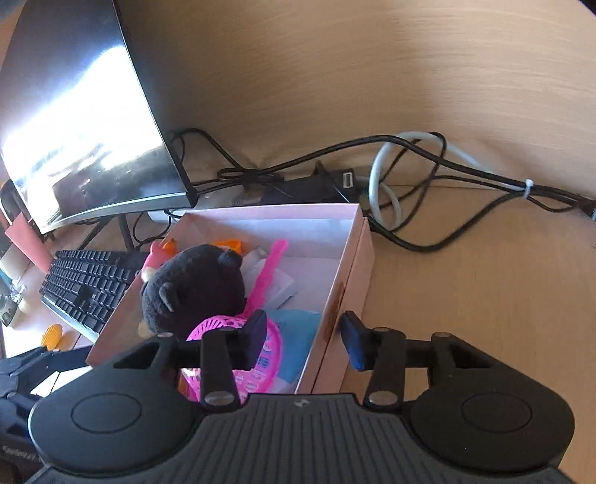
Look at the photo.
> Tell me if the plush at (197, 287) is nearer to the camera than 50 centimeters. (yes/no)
yes
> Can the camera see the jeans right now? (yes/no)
no
